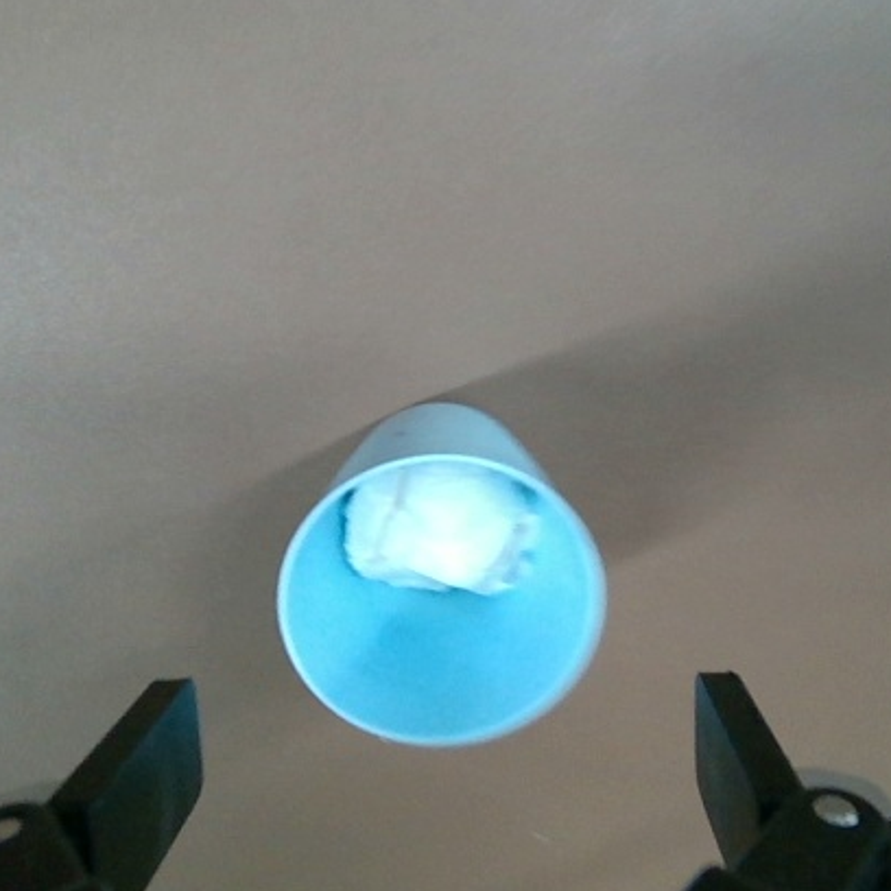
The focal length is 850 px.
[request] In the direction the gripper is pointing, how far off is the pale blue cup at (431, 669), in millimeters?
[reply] 62 millimeters.
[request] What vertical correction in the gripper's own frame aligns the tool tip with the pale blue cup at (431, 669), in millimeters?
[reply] 26 millimeters down.
